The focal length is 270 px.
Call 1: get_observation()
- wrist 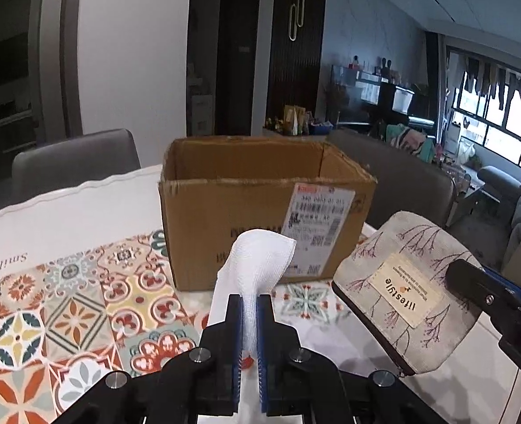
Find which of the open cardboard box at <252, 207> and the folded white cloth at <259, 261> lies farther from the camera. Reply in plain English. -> The open cardboard box sits farther back.
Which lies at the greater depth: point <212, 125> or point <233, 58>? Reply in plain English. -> That's point <212, 125>.
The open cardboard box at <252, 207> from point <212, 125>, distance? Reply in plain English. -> It comes to 3615 mm.
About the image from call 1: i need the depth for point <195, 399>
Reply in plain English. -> It's roughly 57 mm from the lens.
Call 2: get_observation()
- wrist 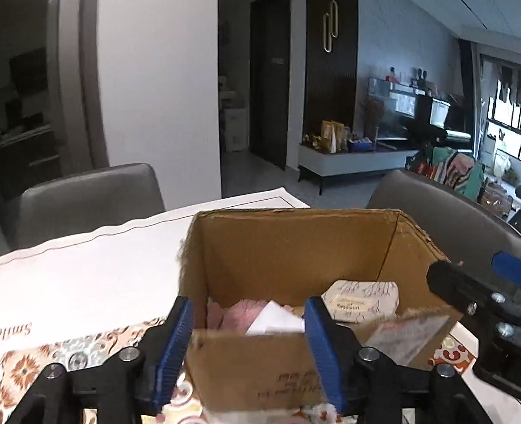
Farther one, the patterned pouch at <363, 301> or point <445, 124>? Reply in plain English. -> Point <445, 124>, by depth.
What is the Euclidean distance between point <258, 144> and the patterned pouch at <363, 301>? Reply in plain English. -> About 3330 mm, straight-line.
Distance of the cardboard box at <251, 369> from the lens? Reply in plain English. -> Its depth is about 164 mm.
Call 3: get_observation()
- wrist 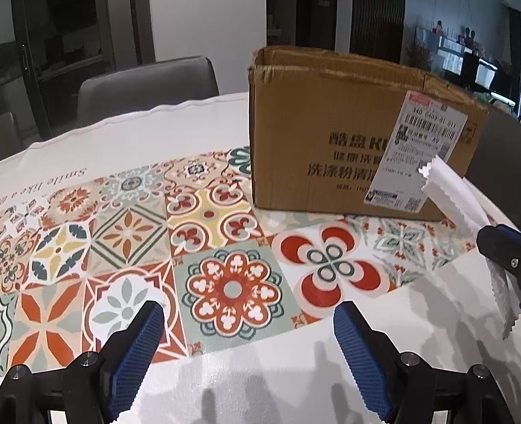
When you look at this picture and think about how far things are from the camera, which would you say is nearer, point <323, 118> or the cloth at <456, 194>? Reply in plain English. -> Going with the cloth at <456, 194>.
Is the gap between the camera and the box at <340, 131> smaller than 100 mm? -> Nope
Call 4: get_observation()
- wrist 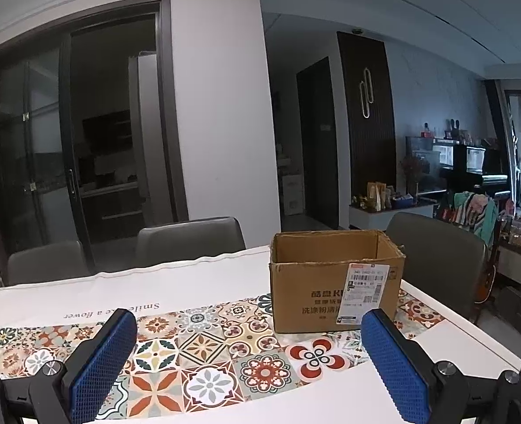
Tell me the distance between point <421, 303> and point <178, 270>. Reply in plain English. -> I get 664 mm.
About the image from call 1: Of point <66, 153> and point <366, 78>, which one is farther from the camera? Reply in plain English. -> Point <366, 78> is more distant.
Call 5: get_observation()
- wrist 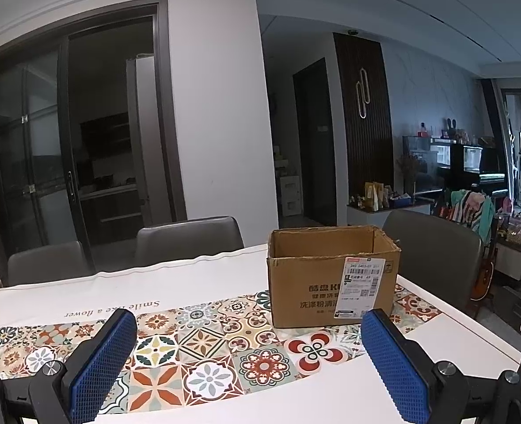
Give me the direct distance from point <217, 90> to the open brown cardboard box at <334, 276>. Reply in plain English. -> Straight line: 1438 mm.
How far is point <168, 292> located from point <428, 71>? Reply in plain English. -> Roughly 3985 mm in a straight line.
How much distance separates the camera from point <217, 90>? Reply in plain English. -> I'd estimate 1531 mm.
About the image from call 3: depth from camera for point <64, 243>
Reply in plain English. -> 248 mm.
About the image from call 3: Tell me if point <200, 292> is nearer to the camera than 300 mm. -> Yep
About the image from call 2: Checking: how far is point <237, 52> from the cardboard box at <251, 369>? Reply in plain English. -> Roughly 3859 mm.
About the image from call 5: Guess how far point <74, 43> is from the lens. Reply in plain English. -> Approximately 1290 mm.
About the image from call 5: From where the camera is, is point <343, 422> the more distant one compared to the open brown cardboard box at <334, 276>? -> Nope
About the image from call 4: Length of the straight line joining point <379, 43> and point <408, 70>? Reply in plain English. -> Around 498 mm, point to point.
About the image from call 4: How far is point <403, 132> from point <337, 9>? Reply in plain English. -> My estimate is 1604 mm.
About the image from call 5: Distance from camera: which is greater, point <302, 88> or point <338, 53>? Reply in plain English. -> Point <302, 88> is deeper.
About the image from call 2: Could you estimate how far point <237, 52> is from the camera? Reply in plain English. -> Close to 3259 mm.
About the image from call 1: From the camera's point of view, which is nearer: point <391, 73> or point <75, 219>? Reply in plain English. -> I'd say point <75, 219>.
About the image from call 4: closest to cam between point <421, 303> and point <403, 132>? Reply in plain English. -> Looks like point <421, 303>.
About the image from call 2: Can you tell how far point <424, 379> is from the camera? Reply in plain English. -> Depth: 64 mm.
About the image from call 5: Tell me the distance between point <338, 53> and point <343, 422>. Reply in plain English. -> Somewhere around 3047 mm.
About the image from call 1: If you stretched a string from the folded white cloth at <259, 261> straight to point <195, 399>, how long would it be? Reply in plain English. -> Roughly 87 mm.
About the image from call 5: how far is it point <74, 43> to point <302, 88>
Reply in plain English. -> I get 2871 mm.
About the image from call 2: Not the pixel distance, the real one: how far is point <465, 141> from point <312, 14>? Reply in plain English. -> ~2907 mm
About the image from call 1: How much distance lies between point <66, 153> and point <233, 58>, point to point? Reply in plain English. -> Roughly 2939 mm.
